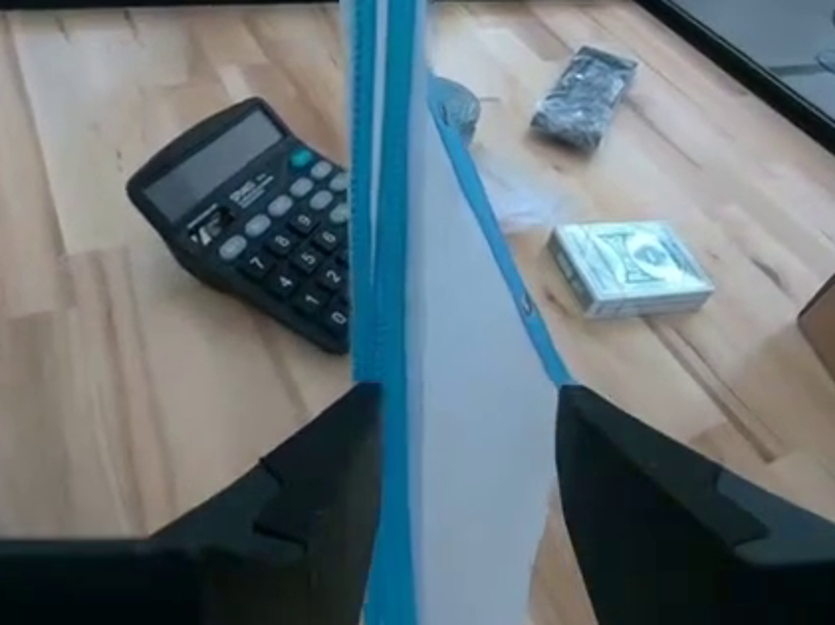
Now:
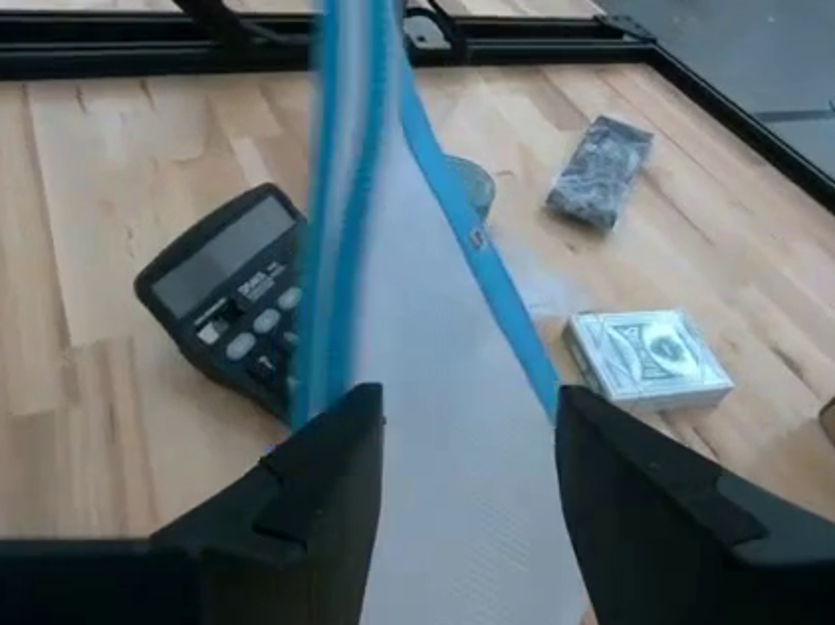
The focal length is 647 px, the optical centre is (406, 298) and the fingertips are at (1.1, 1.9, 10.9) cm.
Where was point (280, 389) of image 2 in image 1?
[273, 288]
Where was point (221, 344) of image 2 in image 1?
[213, 245]
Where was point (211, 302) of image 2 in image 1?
[203, 208]
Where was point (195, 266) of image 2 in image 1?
[186, 174]
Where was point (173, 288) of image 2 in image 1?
[165, 194]
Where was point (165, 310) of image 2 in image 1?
[158, 214]
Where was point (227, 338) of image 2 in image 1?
[219, 240]
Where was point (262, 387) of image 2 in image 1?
[256, 287]
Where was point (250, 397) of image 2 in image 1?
[245, 300]
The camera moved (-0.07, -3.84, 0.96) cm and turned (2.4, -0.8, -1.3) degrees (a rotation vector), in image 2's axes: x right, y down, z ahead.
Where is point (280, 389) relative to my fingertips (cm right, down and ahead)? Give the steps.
Match in image 1: (273, 288)
Lens distortion: small
Without the rotation = (273, 288) rotated by (-2.4, 0.8, 1.3) degrees = (282, 312)
Disparity in y = 312 - 389 = -77 px
Pixels from centre = 312 - 298 = 14 px
Depth = (focal length · move down - pixels from centre · move ahead) / disparity = (647 · (-3.84) - 14 · 0.96) / (-77) = (-2484.48 - 13.44) / (-77) = -2497.92 / (-77) = 32.4 cm
Right of the camera = (x - centre x) · depth / focal length = (280 - 406) · 32.4 / 647 = -6.3 cm
Down from the camera = (y - centre y) · depth / focal length = (389 - 298) · 32.4 / 647 = 4.6 cm
Offset = (right, down, depth) - fingertips = (-6.3, 4.6, 32.4) - (1.1, 1.9, 10.9) = (-7.4, 2.7, 21.5) cm
If I closed now, would that point be between the fingertips? no
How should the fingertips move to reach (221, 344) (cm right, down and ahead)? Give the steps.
Match in image 1: (213, 245)
Lens distortion: small
Without the rotation = (213, 245) rotated by (-2.4, 0.8, 1.3) degrees = (224, 268)
Disparity in y = 268 - 344 = -76 px
Pixels from centre = 268 - 298 = -30 px
Depth = (focal length · move down - pixels from centre · move ahead) / disparity = (647 · (-3.84) - (-30) · 0.96) / (-76) = (-2484.48 - (-28.8)) / (-76) = -2455.68 / (-76) = 32.3 cm
Right of the camera = (x - centre x) · depth / focal length = (221 - 406) · 32.3 / 647 = -9.2 cm
Down from the camera = (y - centre y) · depth / focal length = (344 - 298) · 32.3 / 647 = 2.3 cm
Offset = (right, down, depth) - fingertips = (-9.2, 2.3, 32.3) - (1.1, 1.9, 10.9) = (-10.3, 0.4, 21.4) cm
If I closed now, would that point be between the fingertips? no
